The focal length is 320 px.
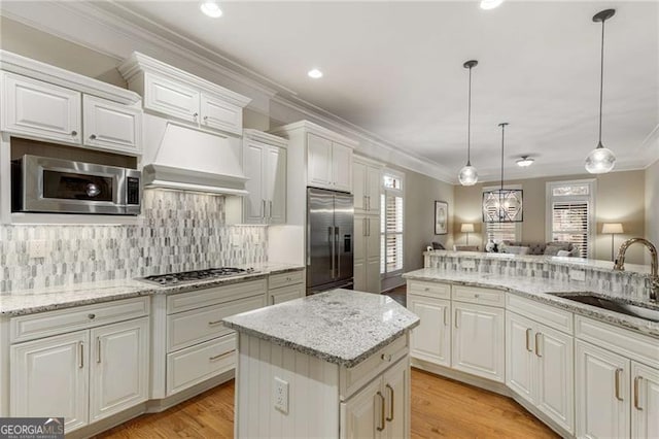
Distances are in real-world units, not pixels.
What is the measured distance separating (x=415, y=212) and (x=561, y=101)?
3882 mm

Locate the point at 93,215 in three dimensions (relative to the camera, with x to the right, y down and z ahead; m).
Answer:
(-1.65, -0.03, 2.24)

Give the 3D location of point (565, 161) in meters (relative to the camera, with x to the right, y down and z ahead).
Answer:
(5.71, -1.41, 7.75)

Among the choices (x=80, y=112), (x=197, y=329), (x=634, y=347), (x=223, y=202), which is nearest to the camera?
(x=634, y=347)

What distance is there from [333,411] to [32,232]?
2.39 metres

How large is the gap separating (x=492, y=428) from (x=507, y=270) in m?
1.47

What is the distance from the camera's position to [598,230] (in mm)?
7551

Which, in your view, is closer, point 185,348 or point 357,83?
point 185,348

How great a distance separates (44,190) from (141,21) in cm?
152

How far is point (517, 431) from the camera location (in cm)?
224

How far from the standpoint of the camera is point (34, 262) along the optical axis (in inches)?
87.7

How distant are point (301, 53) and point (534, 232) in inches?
313

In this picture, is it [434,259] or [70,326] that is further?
[434,259]

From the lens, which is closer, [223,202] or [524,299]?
[524,299]

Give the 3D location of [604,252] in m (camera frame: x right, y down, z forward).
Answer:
(6.42, 0.78, 7.47)

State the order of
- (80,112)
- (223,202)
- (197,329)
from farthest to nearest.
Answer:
(223,202)
(197,329)
(80,112)

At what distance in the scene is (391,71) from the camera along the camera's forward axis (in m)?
3.35

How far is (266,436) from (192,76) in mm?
2689

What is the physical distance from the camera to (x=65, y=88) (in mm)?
2109

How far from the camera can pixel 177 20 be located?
2.55 metres

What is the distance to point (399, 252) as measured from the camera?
6953 millimetres

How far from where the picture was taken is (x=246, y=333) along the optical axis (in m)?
1.52

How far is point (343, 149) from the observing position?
4.27m
